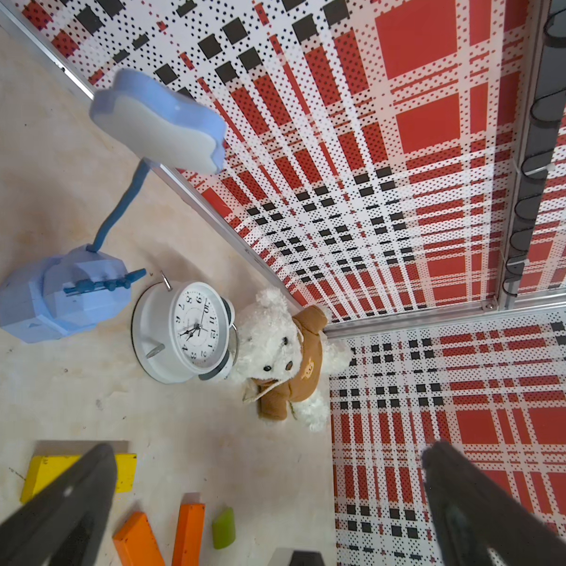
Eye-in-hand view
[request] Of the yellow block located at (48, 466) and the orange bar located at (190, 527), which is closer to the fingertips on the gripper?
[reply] The yellow block.
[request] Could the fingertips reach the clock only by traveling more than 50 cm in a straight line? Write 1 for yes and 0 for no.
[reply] 0
